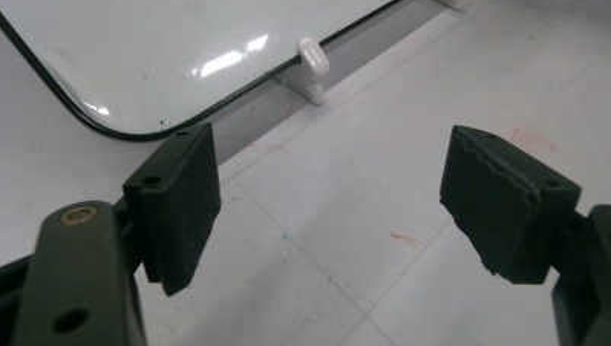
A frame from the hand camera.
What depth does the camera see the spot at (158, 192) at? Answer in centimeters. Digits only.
7.2

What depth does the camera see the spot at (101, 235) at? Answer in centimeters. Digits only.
6.7

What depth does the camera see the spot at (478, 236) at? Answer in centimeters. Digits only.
9.1

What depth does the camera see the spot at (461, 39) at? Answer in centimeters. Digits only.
25.6

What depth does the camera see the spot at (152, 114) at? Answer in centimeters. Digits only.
14.5

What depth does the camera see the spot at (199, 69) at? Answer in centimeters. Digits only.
15.6

